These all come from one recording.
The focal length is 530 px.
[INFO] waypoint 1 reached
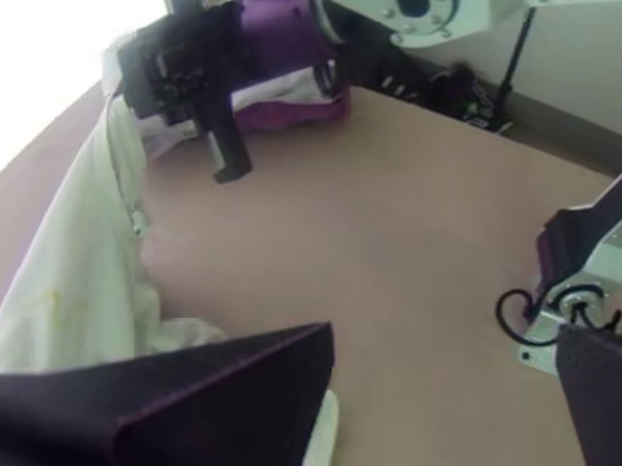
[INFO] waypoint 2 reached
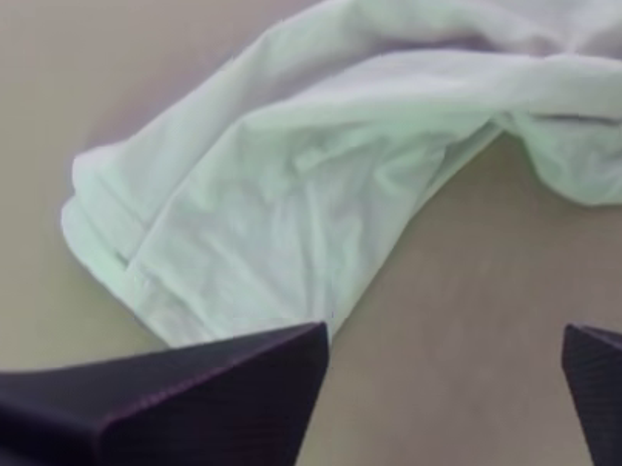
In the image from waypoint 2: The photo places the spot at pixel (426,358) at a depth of 31.6 cm.
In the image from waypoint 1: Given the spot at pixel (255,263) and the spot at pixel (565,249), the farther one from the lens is the spot at pixel (255,263).
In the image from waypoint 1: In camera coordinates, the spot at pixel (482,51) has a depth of 191.8 cm.
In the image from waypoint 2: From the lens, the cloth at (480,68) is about 29.2 cm away.
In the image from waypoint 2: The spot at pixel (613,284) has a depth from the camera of 31.7 cm.
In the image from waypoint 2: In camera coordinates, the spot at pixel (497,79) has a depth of 28.8 cm.
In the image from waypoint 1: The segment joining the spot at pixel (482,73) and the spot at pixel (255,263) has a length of 175.9 cm.
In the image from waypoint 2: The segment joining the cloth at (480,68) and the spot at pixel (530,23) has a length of 6.1 cm.
